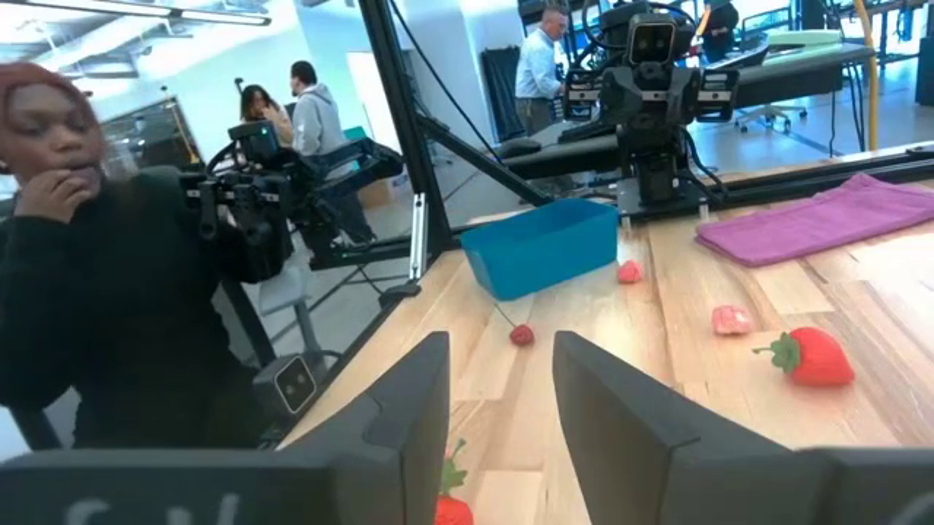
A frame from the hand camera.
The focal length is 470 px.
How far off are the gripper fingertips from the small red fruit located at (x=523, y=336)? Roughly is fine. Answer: 37 cm
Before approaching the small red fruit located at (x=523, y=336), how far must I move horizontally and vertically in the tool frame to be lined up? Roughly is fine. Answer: 5 cm right, 18 cm down
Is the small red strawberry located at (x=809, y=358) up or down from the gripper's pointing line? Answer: down
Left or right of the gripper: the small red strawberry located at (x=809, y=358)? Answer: right
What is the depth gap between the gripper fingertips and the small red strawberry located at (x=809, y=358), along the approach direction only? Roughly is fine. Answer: 18 cm
